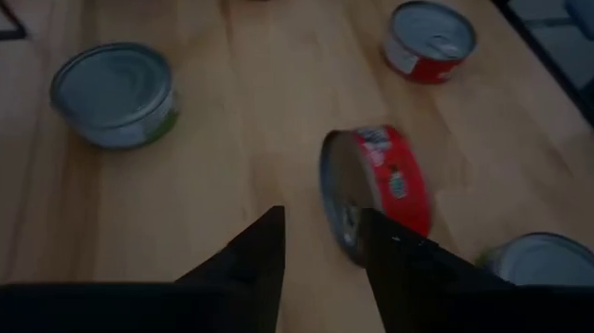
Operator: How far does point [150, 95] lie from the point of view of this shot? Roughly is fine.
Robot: 23 centimeters
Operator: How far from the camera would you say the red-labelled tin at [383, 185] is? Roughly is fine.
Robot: 15 centimeters
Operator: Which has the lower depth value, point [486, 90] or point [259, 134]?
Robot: Point [259, 134]
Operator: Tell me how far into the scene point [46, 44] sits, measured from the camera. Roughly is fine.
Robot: 29 centimeters
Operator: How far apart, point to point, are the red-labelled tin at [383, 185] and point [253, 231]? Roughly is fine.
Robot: 9 centimeters
